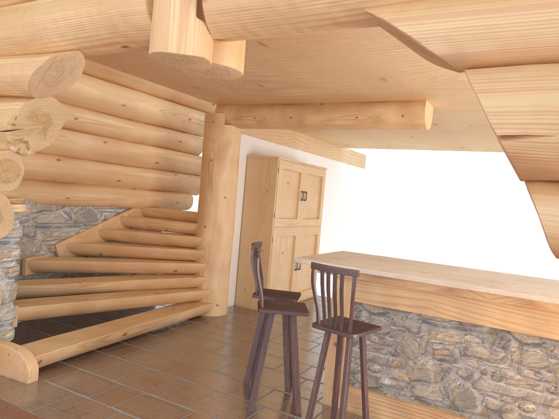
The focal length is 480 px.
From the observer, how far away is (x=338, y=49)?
3.99 m

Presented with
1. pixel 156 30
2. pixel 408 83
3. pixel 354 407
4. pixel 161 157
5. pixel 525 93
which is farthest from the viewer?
pixel 161 157

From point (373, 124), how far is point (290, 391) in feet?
10.7

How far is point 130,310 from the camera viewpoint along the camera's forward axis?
686cm

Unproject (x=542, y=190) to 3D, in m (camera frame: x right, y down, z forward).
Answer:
(1.15, -0.08, 2.11)

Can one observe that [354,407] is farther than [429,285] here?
Yes

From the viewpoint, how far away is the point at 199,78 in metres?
5.44

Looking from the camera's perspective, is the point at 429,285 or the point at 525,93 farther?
the point at 429,285

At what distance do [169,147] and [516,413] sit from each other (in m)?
6.20

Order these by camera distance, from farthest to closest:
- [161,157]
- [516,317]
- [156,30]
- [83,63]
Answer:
[161,157], [83,63], [516,317], [156,30]

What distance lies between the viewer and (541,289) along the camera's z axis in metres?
3.66

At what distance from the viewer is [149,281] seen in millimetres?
6341

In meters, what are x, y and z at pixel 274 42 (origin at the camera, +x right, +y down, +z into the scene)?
(-0.04, -1.36, 3.95)

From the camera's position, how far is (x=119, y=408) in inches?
151

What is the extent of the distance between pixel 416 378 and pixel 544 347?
0.98 m

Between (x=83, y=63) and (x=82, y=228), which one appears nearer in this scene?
(x=83, y=63)

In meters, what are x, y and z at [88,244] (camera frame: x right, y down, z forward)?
(-2.57, 0.47, 6.51)

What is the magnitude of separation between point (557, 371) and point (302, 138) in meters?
6.56

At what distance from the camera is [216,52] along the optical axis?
3.25 meters

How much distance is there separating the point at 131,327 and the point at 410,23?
441 centimetres

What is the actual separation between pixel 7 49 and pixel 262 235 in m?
4.41

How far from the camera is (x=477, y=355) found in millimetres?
3700

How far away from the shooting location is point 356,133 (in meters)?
8.60
